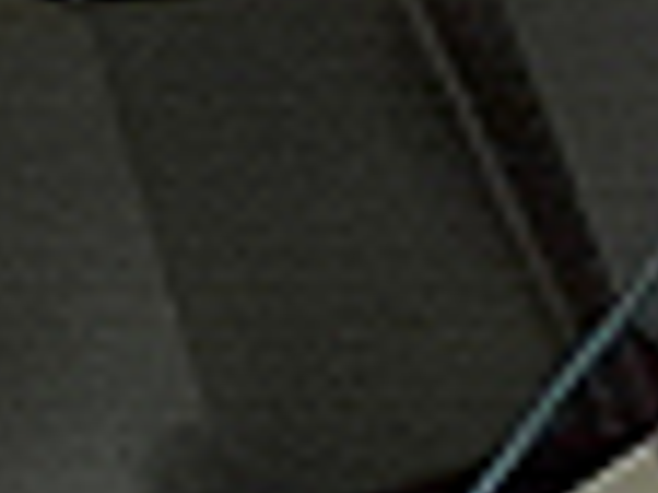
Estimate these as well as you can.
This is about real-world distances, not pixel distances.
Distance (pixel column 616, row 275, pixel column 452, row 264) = 68 mm
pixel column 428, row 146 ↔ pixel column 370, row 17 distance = 71 mm
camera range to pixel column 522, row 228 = 500 mm
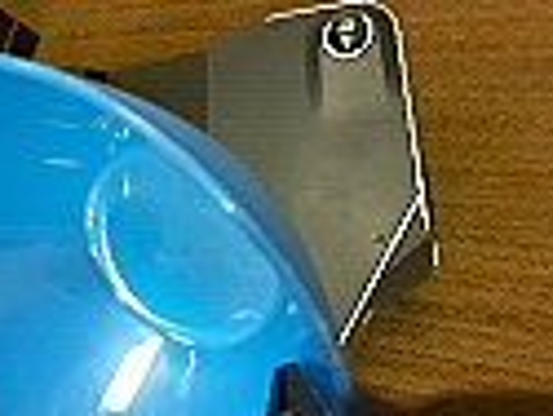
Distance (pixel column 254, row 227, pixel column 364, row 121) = 382 mm
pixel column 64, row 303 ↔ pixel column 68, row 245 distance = 26 mm
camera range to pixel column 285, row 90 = 469 mm
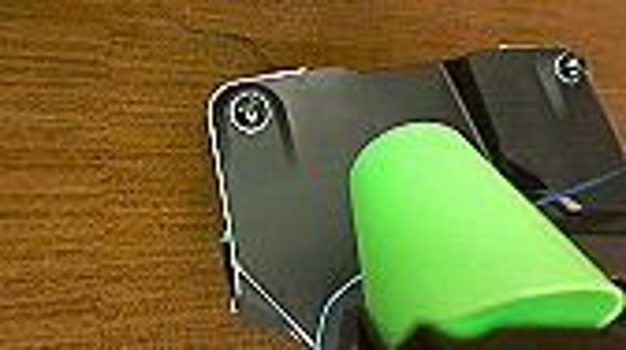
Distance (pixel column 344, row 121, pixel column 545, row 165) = 332 mm
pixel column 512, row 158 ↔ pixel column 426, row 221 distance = 485 mm
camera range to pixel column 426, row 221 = 123 mm
